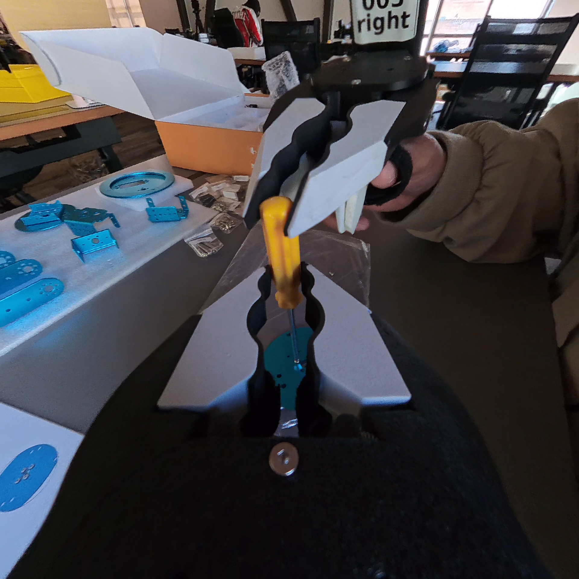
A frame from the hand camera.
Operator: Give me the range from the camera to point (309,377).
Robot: I'd estimate 20.2 centimetres.
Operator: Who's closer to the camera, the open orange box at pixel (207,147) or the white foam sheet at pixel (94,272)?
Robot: the white foam sheet
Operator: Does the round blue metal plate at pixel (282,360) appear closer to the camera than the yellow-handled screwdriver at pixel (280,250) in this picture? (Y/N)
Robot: N
